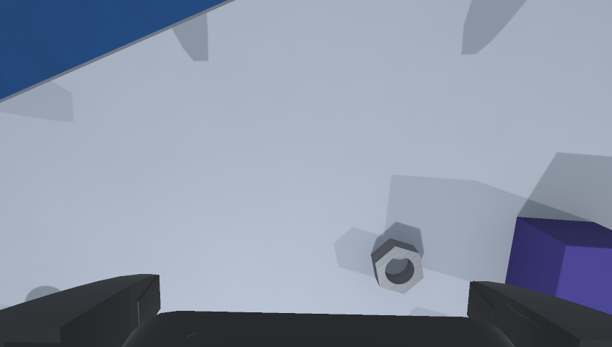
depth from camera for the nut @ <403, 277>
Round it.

10 inches.

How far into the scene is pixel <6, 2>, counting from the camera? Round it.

32 inches.

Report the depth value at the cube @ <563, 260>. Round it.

9 inches.

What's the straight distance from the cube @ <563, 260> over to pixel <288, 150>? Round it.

6 inches.

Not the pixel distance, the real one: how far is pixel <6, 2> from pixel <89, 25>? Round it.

6 inches.

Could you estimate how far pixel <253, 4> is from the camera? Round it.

9 inches.

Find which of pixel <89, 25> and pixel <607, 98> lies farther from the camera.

Pixel <89, 25>.

